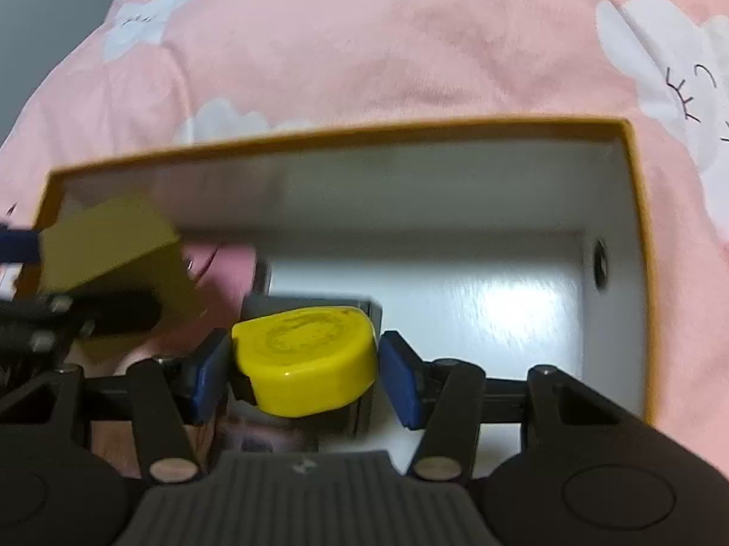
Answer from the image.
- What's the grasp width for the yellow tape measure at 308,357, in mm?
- Looks like 39 mm.
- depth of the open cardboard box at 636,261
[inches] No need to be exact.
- Looks like 5 in.
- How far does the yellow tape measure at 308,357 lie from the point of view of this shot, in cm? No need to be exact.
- Its depth is about 12 cm.
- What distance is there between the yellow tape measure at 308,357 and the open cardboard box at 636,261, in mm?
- Best guess: 115 mm.
